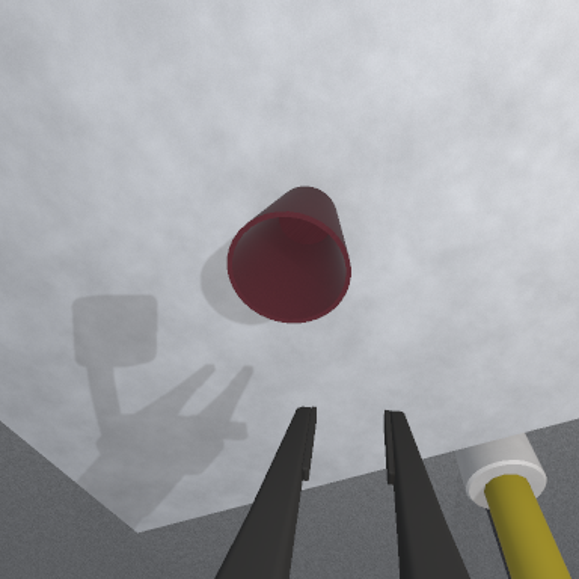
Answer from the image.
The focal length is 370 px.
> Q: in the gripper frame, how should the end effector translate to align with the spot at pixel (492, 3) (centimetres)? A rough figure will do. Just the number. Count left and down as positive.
-8, -14
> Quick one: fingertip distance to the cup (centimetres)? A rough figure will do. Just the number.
17
